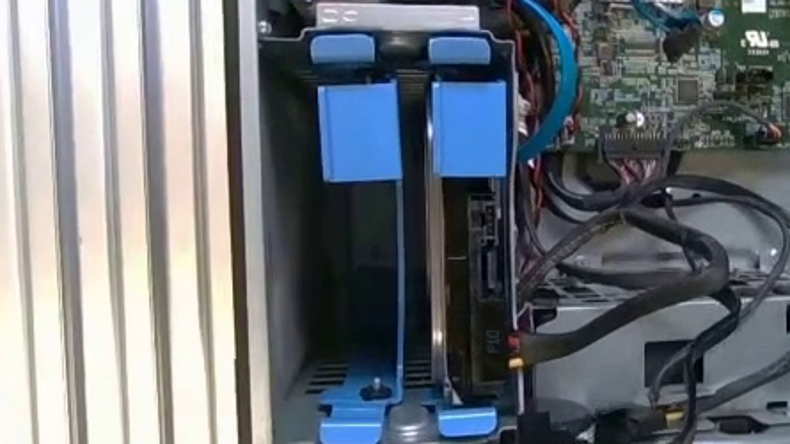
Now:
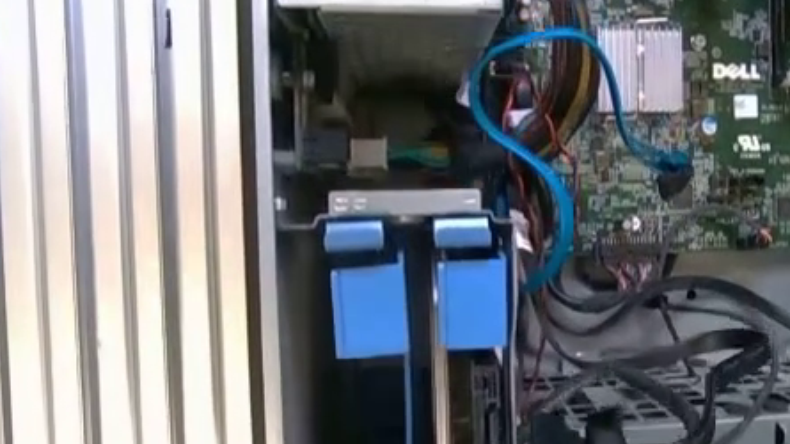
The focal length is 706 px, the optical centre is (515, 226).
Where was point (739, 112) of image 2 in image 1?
[746, 7]
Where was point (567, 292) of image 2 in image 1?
[567, 187]
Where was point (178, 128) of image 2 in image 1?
[164, 15]
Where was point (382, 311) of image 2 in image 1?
[373, 134]
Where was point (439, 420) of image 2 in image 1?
[433, 259]
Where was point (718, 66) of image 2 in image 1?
out of view
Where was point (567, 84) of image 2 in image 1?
out of view
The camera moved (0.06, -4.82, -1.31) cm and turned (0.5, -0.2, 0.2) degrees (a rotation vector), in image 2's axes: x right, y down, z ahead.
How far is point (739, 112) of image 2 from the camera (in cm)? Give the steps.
Same point in image 1: (746, 7)
Lens distortion: small
Corrected for the turn = (746, 7) rotated by (-0.5, 0.2, -0.2) degrees = (747, 13)
Shift in y = 13 - 112 = -99 px
Pixels from centre = 13 - 226 = -213 px
Depth = (focal length × move down - pixels from centre × move ahead) / shift = (706 × (-4.82) - (-213) × (-1.31)) / (-99) = (-3402.92 - 279.03) / (-99) = -3681.95 / (-99) = 37.2 cm
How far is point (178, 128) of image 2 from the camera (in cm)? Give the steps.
Same point in image 1: (164, 15)
Lens distortion: small
Corrected for the turn = (164, 15) rotated by (-0.5, 0.2, -0.2) degrees = (167, 23)
Shift in y = 23 - 128 = -105 px
Pixels from centre = 23 - 226 = -203 px
Depth = (focal length × move down - pixels from centre × move ahead) / shift = (706 × (-4.82) - (-203) × (-1.31)) / (-105) = (-3402.92 - 265.93) / (-105) = -3668.85 / (-105) = 34.9 cm
